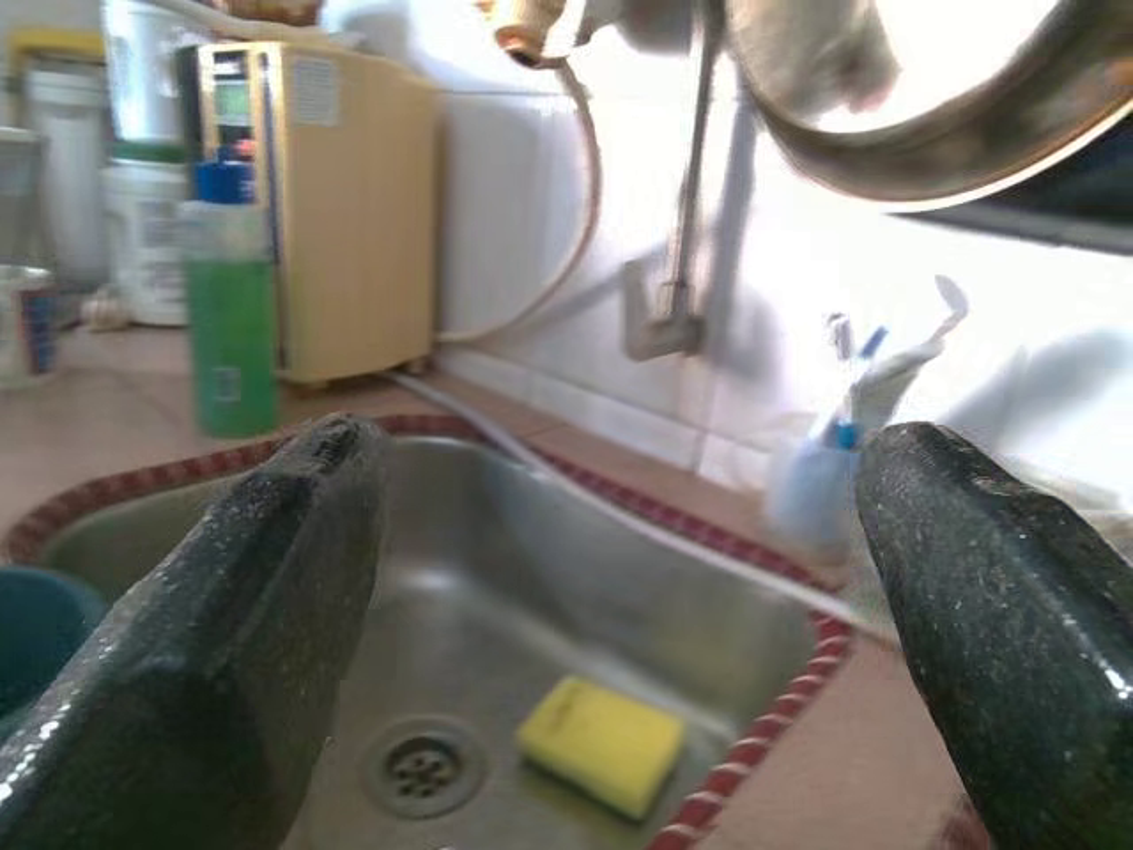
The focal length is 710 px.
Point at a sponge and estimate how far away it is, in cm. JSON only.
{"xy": [602, 739], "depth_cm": 47.1}
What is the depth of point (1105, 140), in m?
0.325
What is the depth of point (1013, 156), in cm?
34.3
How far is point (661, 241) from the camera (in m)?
0.550
